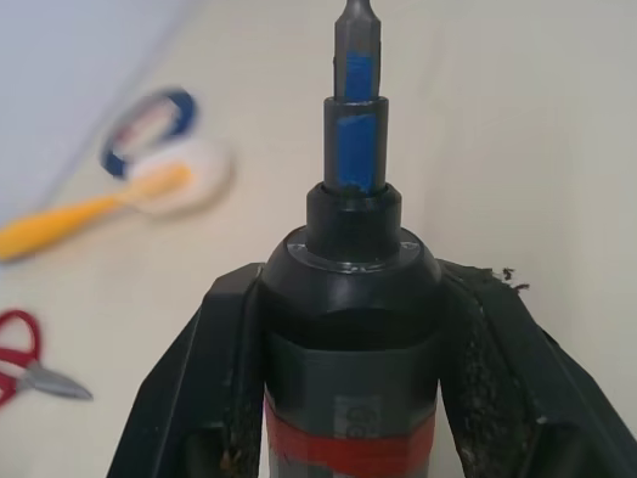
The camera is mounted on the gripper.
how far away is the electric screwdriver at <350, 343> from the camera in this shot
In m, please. 0.075
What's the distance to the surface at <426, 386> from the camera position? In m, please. 0.082
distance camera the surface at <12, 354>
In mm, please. 375
